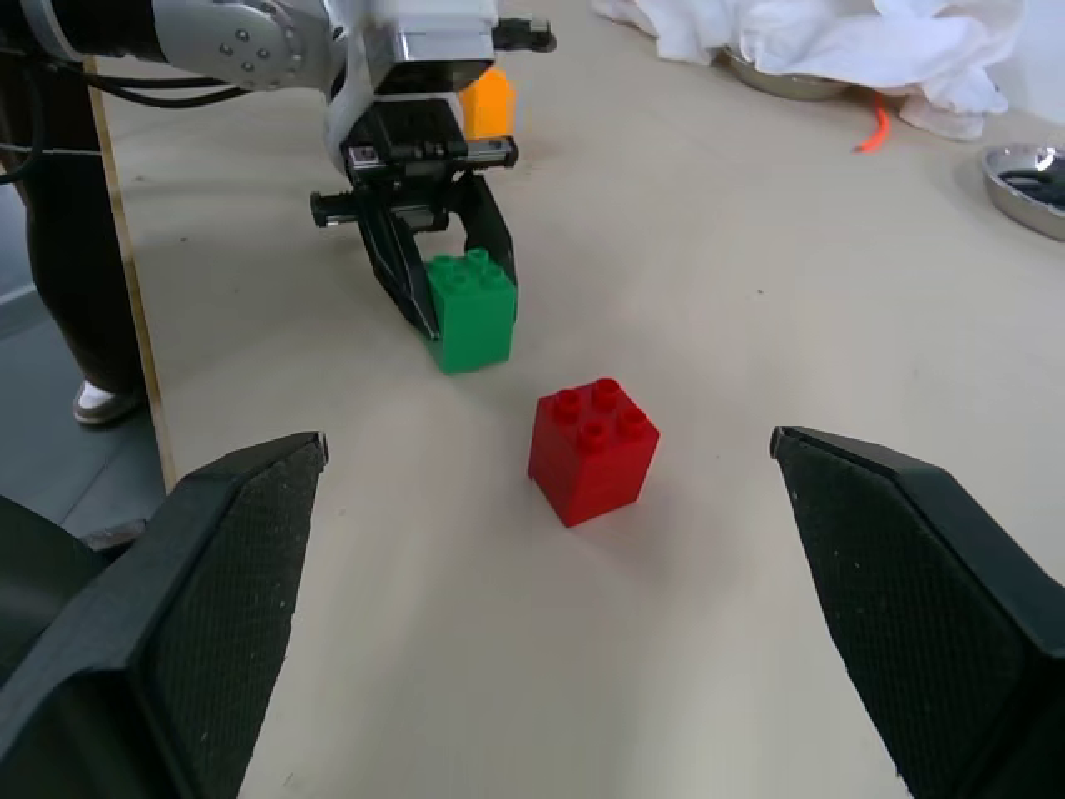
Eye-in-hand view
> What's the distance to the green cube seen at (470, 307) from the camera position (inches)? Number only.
10.4
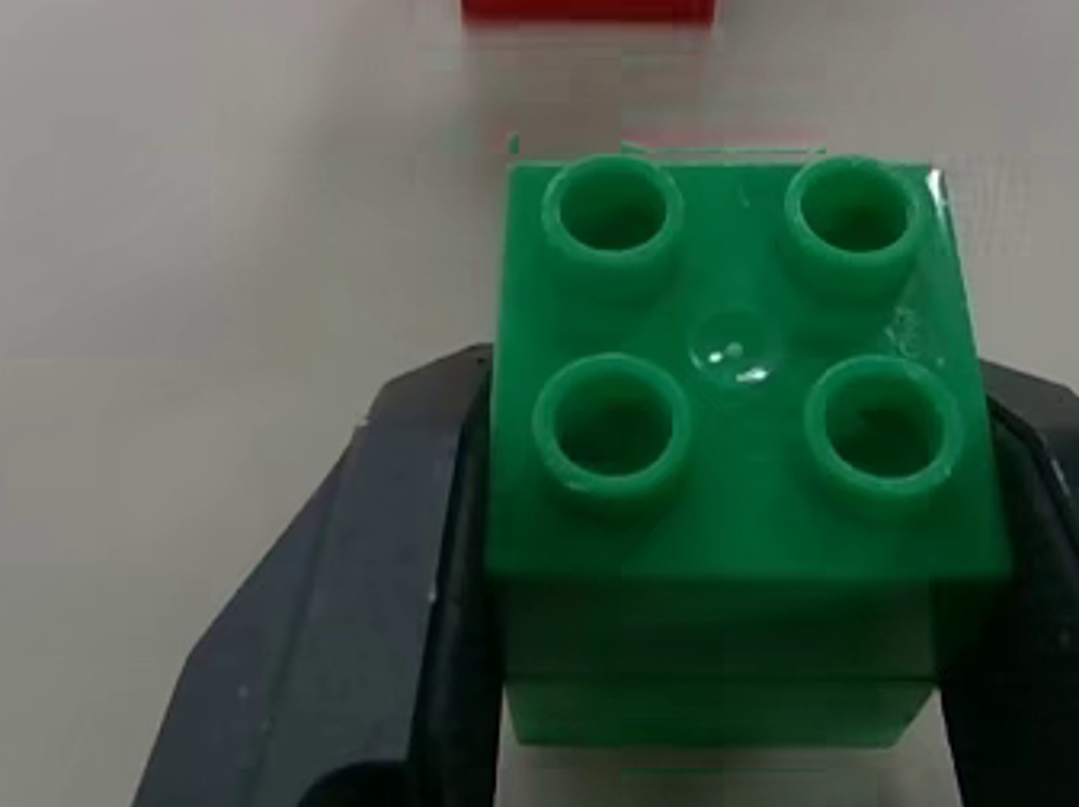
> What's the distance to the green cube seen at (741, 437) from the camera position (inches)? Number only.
3.1
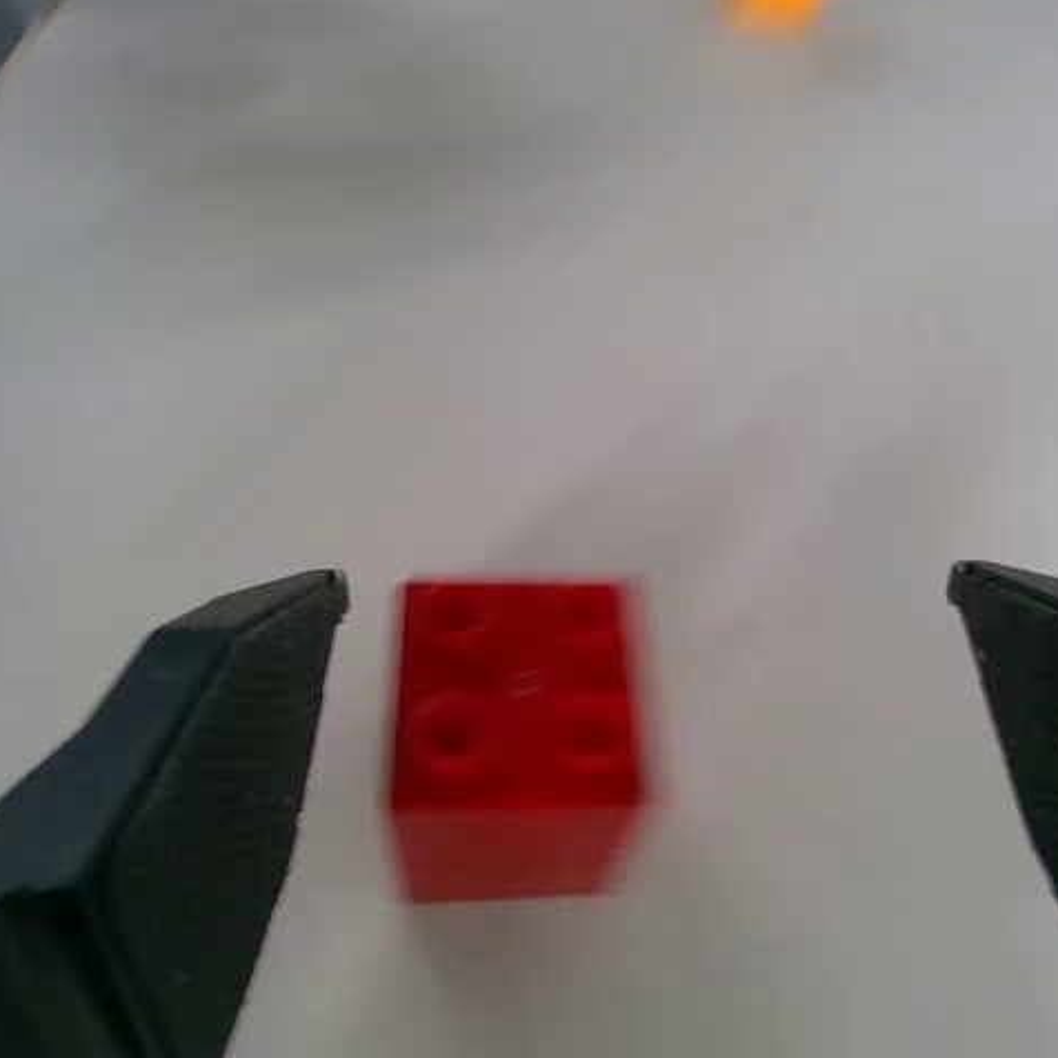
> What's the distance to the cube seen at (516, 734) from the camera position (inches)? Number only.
4.4
